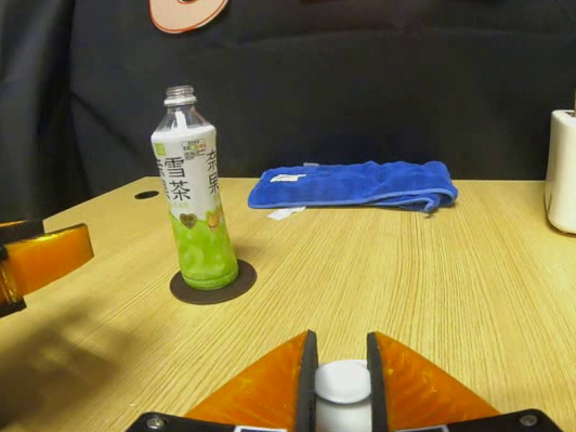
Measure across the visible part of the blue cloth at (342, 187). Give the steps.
Physical span ≈ 32.7 cm
Endpoints: (254, 187), (454, 187)
Apparent span = 454 − 254 = 200 px
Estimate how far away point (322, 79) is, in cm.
59.9
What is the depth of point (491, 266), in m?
0.306
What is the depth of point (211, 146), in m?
0.274
